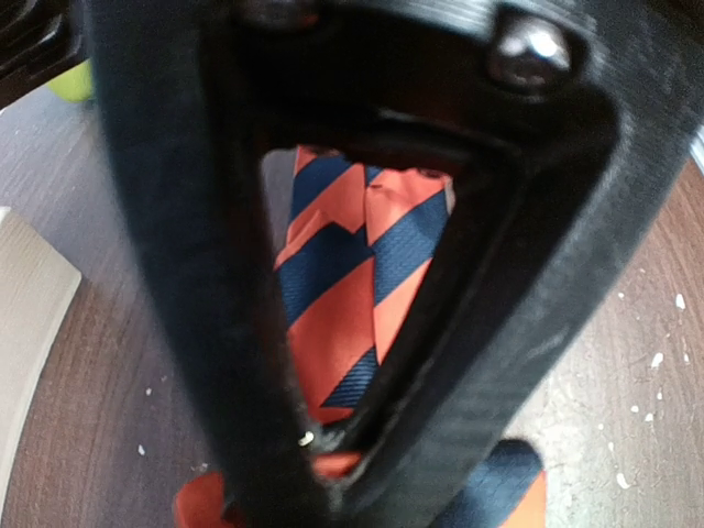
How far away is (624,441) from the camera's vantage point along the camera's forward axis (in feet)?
0.307

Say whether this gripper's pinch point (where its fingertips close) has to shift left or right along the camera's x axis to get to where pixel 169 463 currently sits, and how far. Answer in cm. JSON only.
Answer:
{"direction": "left", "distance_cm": 6.5}

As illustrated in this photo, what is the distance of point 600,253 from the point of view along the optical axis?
0.030 m

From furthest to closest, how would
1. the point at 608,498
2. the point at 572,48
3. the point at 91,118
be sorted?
1. the point at 91,118
2. the point at 608,498
3. the point at 572,48

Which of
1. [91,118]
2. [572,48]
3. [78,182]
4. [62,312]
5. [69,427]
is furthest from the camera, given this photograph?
[91,118]

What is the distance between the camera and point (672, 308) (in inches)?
4.50

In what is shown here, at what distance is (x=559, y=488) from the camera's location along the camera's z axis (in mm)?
90

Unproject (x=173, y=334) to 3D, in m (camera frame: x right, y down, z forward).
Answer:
(-0.016, 0.005, 0.028)

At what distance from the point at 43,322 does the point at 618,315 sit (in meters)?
0.237

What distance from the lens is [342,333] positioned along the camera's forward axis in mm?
111

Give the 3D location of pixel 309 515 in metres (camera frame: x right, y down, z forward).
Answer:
(-0.006, 0.027, 0.036)

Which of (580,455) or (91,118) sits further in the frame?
(91,118)

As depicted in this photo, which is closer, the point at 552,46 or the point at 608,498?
the point at 552,46

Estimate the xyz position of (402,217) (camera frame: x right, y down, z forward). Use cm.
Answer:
(1.5, -2.1, 13.2)

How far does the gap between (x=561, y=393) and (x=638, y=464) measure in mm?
40

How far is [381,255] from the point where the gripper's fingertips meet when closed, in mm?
67

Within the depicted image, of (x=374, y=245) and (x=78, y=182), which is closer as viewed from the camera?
(x=374, y=245)

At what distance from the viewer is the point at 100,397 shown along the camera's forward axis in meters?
0.114

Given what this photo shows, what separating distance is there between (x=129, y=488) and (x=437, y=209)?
0.152 m

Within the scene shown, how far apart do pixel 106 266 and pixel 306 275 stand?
10.4 cm

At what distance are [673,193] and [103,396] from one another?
0.280 meters

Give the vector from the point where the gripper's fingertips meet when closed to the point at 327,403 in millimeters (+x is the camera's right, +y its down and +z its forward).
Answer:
(-11, -16, 10)

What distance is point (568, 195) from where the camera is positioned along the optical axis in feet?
0.105

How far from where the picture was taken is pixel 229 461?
33 mm

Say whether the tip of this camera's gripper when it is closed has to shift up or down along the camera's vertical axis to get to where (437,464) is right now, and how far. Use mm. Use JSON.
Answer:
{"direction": "up", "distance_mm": 32}

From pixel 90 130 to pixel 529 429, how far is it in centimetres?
32.1

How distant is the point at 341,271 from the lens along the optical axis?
0.397 feet
